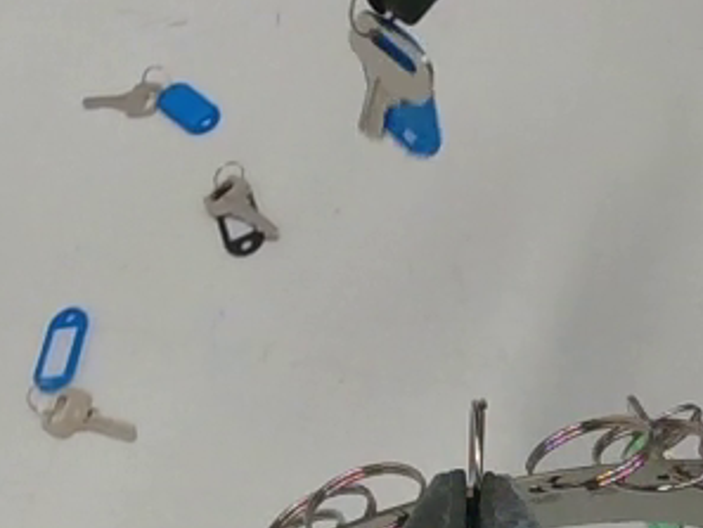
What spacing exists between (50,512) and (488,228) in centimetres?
24.4

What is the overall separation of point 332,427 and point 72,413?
0.135 meters

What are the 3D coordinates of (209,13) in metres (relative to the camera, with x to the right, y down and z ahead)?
(-0.084, -0.151, 0.611)

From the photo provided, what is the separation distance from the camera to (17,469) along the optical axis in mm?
458

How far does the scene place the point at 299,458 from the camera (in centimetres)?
41.2

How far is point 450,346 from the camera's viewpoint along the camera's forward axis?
420 millimetres

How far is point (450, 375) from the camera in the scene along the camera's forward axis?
411 millimetres

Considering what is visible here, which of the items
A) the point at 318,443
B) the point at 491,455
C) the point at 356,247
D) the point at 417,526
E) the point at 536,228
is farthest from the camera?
the point at 356,247

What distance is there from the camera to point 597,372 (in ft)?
1.278

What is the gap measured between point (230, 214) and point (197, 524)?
168 mm

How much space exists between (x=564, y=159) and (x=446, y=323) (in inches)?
4.13

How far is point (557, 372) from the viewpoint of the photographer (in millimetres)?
396

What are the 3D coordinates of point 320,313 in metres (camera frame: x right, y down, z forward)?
(-0.014, 0.024, 0.453)

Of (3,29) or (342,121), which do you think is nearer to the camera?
(342,121)

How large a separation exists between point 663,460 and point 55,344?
0.398 metres

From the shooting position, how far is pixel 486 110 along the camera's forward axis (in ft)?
1.622

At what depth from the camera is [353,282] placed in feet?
1.501

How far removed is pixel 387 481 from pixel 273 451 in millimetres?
57

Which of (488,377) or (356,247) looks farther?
(356,247)

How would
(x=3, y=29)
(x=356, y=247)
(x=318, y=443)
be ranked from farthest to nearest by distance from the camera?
(x=3, y=29) > (x=356, y=247) > (x=318, y=443)

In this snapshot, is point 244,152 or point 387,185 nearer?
point 387,185

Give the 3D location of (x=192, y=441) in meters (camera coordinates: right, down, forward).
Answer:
(-0.072, 0.082, 0.435)

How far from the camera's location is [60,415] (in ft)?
1.531
